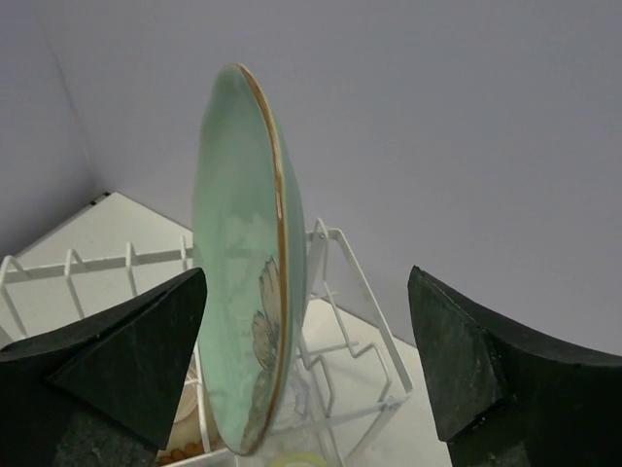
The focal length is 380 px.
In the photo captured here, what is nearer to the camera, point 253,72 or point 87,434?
point 87,434

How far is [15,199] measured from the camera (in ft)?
1.852

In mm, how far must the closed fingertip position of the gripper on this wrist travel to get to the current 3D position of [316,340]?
391

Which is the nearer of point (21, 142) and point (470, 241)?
point (470, 241)

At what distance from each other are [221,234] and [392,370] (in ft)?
1.201

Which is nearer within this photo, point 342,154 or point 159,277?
point 342,154

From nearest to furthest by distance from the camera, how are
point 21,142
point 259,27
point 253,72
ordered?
point 259,27
point 253,72
point 21,142

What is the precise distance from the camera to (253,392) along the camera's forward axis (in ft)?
0.623

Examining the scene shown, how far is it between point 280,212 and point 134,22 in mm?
422

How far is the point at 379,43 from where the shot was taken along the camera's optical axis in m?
0.317

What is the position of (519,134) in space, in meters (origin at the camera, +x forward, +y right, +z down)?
(0.311, 0.165, -0.080)

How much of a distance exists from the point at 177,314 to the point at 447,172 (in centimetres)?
30.3

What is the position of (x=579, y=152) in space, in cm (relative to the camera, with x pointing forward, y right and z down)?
(29.8, 20.7, -6.3)

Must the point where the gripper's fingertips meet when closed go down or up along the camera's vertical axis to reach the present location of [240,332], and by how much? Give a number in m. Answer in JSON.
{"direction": "down", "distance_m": 0.039}

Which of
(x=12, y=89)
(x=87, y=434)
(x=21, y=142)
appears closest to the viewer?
(x=87, y=434)

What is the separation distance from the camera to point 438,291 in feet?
0.380

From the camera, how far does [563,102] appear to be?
0.283m

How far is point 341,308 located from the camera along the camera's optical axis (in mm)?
571

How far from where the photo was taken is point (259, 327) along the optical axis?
19.2 centimetres

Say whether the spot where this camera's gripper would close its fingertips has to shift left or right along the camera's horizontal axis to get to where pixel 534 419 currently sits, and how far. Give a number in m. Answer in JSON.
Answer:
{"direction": "right", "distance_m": 0.041}

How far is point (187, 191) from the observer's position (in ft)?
1.873

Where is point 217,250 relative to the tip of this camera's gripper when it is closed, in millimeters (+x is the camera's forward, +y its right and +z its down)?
(105, -62, -6)

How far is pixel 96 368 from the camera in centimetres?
7.9

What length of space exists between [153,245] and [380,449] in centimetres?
43.6

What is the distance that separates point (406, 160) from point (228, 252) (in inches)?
8.44

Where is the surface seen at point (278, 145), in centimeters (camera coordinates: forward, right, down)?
(13.2, -1.4, -3.0)

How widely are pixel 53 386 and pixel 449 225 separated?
14.90 inches
